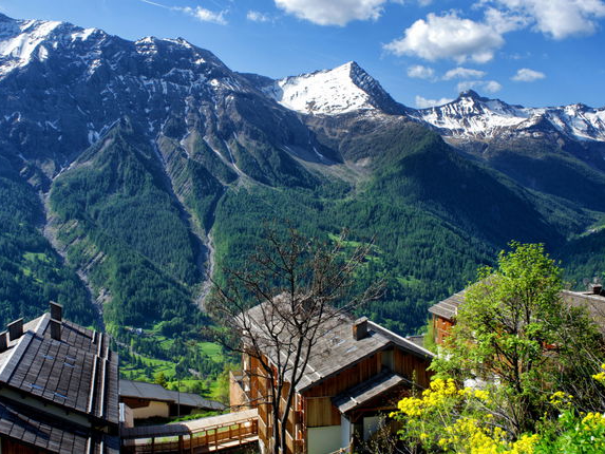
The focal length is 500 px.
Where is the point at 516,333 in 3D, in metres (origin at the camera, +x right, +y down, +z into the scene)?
(9.68, 4.83, 23.61)

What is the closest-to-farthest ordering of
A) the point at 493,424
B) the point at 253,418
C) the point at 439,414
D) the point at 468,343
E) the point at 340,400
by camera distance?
the point at 439,414, the point at 493,424, the point at 468,343, the point at 340,400, the point at 253,418

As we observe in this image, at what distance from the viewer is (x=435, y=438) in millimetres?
24862

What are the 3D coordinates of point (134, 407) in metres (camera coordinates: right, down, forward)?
(-16.35, 17.54, 47.73)

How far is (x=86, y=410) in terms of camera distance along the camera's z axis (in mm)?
24309

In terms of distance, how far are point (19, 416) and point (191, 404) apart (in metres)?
31.8

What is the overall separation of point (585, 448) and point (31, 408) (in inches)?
890

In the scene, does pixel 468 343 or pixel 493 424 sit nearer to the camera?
pixel 493 424

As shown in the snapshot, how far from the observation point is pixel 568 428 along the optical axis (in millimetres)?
14280

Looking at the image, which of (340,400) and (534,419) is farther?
(340,400)

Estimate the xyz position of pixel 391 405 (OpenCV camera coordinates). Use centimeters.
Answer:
(534, 1091, 3103)

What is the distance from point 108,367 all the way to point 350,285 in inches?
770

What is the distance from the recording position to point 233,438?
116ft

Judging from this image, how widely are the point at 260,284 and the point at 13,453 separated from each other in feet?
42.1

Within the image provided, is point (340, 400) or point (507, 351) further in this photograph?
point (340, 400)

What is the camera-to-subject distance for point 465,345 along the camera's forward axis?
24.2 metres

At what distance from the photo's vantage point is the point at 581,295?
3888cm

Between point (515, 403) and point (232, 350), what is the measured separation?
11940 millimetres

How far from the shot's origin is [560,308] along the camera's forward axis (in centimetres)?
2352

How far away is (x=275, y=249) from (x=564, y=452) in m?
14.2

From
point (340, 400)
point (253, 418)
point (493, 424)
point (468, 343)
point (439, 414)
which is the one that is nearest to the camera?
point (439, 414)

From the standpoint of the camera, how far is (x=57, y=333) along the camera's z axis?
33.0 m

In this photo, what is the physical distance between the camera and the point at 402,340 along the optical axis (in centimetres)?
3441
